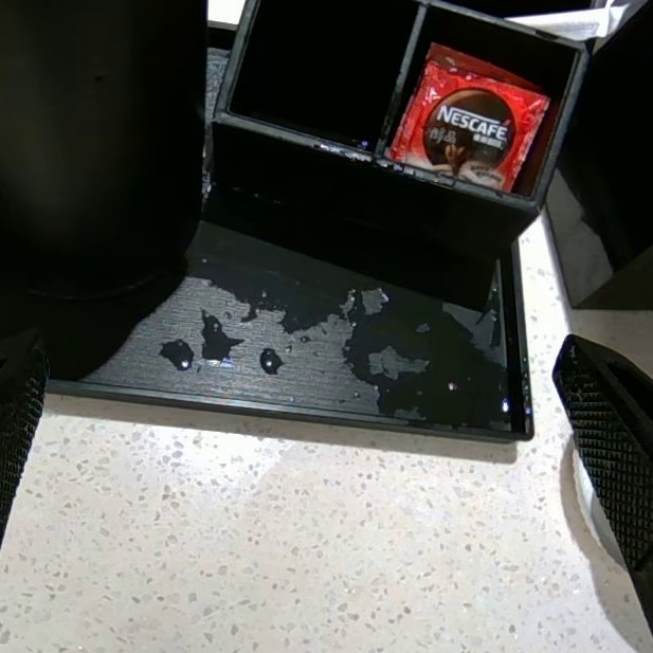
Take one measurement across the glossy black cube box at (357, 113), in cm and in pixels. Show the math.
Actual size ≈ 16.3 cm
Edges: (226, 72), (550, 173)
Apparent size = √((550 - 226)² + (173 - 72)²) = 339 px
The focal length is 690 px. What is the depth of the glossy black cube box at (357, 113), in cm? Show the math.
Depth = focal length × actual size / apparent size = 690 × 16.3 / 339 = 33.2 cm
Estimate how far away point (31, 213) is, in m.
0.29
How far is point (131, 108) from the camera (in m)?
0.26
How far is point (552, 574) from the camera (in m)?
0.34
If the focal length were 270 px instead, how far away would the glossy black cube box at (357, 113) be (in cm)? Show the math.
Depth = focal length × actual size / apparent size = 270 × 16.3 / 339 = 13.0 cm
